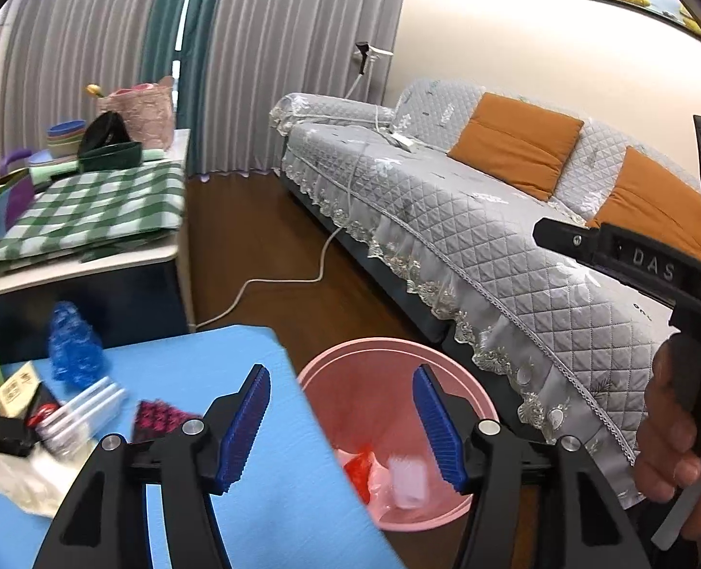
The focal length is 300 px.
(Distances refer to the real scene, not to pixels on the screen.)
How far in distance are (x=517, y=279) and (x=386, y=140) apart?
0.950 meters

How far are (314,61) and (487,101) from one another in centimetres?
129.2

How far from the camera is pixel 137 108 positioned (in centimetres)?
48.0

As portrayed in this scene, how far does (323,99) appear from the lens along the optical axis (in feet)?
4.607

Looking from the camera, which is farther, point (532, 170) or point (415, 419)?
point (532, 170)

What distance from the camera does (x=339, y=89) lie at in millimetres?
1820

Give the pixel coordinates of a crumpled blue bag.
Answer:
(72, 346)

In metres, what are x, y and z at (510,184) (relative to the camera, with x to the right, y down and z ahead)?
(0.581, -0.365, 0.922)

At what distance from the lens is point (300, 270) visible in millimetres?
975

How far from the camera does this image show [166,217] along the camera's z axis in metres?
0.235

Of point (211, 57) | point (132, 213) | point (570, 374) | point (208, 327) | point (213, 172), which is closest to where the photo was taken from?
point (132, 213)

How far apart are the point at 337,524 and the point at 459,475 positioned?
0.163 metres

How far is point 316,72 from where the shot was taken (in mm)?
1696

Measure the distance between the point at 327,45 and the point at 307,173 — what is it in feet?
4.142

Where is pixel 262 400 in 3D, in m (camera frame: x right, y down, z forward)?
(-0.033, 0.044, 0.102)

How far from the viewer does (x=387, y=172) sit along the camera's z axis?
757 mm

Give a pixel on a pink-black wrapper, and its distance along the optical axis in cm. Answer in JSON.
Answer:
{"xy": [159, 414], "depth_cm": 17.5}

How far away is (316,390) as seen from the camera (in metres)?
0.341

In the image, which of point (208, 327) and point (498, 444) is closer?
point (498, 444)

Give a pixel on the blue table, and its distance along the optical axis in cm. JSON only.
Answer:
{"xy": [265, 510], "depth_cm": 16.0}
